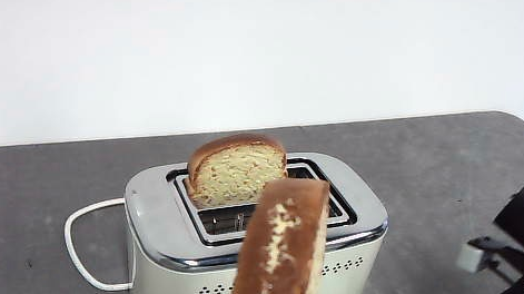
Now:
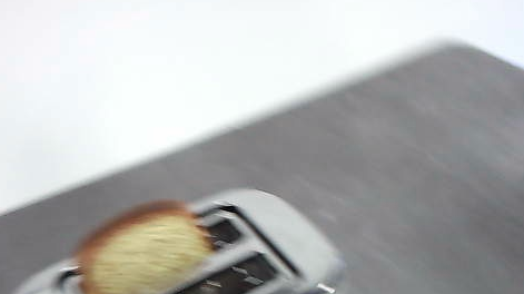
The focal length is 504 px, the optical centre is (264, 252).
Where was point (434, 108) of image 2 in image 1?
[474, 155]
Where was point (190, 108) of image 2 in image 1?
[268, 98]
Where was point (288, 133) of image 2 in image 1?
[345, 141]
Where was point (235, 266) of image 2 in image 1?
hidden
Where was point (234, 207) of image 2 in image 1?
[310, 162]
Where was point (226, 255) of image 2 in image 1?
hidden
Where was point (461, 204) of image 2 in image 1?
[481, 233]
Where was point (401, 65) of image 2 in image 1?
[453, 114]
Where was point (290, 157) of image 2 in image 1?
[343, 160]
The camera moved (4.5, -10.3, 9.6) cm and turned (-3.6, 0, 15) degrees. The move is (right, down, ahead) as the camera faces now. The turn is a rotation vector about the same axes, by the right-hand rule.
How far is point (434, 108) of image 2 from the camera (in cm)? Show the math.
Same point in image 1: (474, 155)
Lens distortion: small
Corrected for the turn = (474, 155) rotated by (3.6, 0, -15) degrees = (441, 70)
Disparity in y = 70 - 108 = -38 px
Pixels from centre = 70 - 252 = -182 px
Depth = (focal length · move down - pixels from centre · move ahead) / disparity = (504 · (-10.3) - (-182) · 9.6) / (-38) = (-5191.2 - (-1747.2)) / (-38) = -3444 / (-38) = 90.6 cm
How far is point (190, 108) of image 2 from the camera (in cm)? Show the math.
Same point in image 1: (268, 98)
Lens distortion: small
Corrected for the turn = (268, 98) rotated by (3.6, 0, -15) degrees = (223, 67)
Disparity in y = 67 - 108 = -41 px
Pixels from centre = 67 - 252 = -185 px
Depth = (focal length · move down - pixels from centre · move ahead) / disparity = (504 · (-10.3) - (-185) · 9.6) / (-41) = (-5191.2 - (-1776)) / (-41) = -3415.2 / (-41) = 83.3 cm
